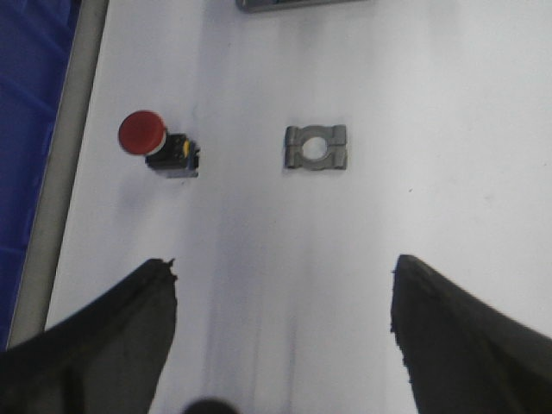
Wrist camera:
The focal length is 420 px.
With the point at 241,246 set to zero depth, the point at 244,54 sits at six centimetres.
With the point at 240,380 set to zero depth, the point at 117,187 sits at eight centimetres.
With the point at 537,287 set to zero depth, the point at 35,60 sits at nine centimetres.
